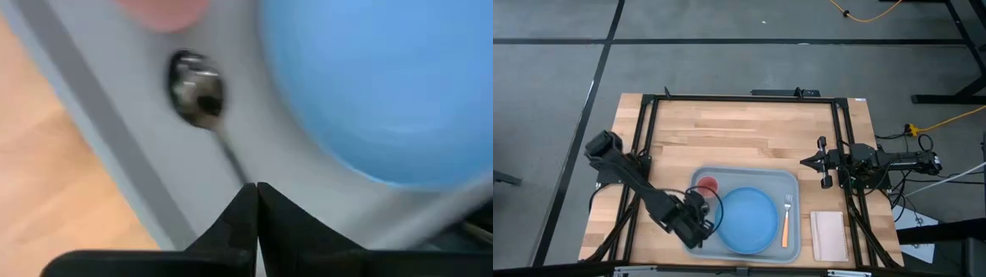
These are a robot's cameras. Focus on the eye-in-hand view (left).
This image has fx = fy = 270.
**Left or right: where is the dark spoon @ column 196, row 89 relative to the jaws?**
left

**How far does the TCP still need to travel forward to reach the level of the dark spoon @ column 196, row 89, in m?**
0.093

